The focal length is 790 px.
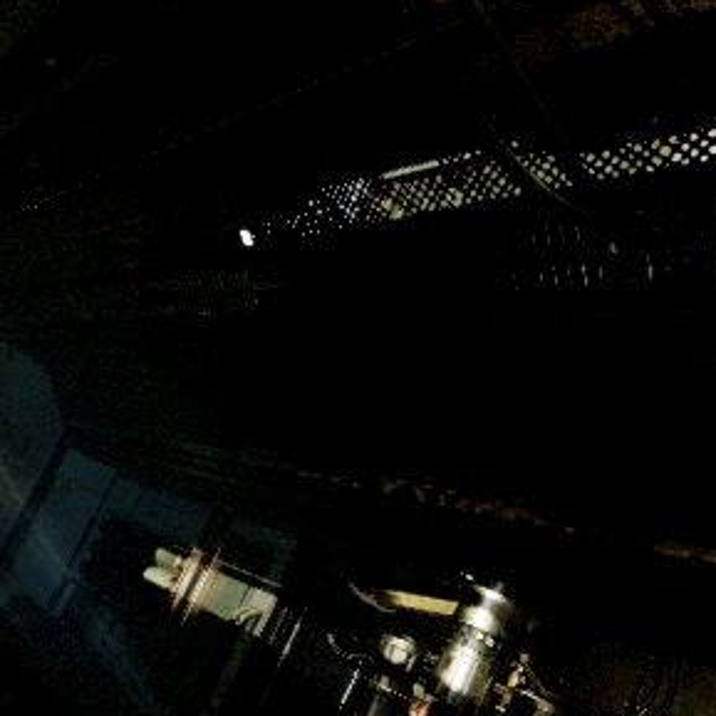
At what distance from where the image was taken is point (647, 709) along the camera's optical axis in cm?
528

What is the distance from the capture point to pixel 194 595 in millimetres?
9404

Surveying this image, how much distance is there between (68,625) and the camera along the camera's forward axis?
37.3ft

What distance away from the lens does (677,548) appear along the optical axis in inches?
180

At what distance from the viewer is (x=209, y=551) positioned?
9715 millimetres

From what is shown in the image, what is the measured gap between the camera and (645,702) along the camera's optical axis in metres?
5.32

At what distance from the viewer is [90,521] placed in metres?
12.4

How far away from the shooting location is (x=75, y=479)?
12225 millimetres

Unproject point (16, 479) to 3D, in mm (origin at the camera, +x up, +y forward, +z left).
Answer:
(-1910, 11612, 5258)

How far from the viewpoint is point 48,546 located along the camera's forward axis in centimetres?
1189
